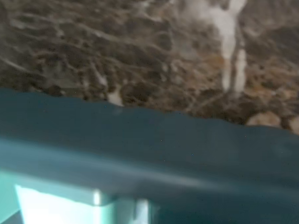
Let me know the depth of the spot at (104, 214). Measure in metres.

0.089 metres.

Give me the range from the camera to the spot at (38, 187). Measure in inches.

It's roughly 3.6 inches from the lens.

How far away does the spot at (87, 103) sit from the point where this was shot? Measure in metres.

About 0.104 metres from the camera.

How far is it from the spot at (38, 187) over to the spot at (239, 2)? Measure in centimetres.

Around 9.6 centimetres.

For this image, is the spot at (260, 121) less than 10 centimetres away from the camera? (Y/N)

Y

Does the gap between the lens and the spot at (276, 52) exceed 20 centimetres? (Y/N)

N

